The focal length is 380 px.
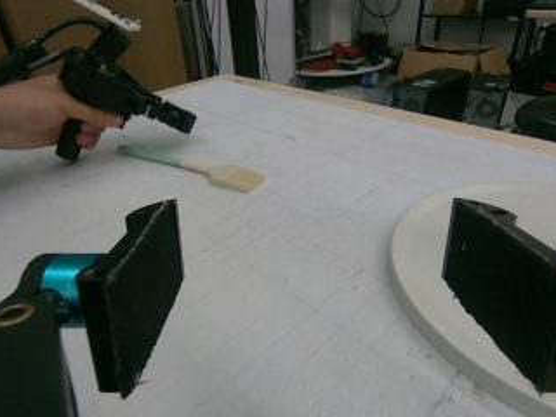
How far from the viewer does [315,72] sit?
2859 mm

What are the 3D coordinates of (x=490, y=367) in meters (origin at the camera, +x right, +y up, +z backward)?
(0.098, -0.073, -0.174)

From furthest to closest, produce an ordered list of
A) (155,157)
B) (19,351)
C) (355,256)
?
(155,157), (355,256), (19,351)

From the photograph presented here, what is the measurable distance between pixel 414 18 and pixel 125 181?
3.34 m

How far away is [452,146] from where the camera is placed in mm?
406

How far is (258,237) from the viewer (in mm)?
289

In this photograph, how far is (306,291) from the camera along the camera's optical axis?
0.781 feet

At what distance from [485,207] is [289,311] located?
153 millimetres

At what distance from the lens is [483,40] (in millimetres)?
2827

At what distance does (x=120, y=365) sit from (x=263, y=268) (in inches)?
7.52

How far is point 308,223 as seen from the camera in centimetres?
30.1

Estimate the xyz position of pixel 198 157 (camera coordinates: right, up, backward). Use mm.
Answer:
(-88, 57, -420)

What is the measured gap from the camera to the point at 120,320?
0.226 feet

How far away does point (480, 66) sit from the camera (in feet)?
7.64

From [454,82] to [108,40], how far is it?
5.460 ft

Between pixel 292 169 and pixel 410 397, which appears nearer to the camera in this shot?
pixel 410 397

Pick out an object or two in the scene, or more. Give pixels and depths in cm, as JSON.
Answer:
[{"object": "brush", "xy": [202, 171], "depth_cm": 38.4}]

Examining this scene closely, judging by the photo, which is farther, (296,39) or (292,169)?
(296,39)
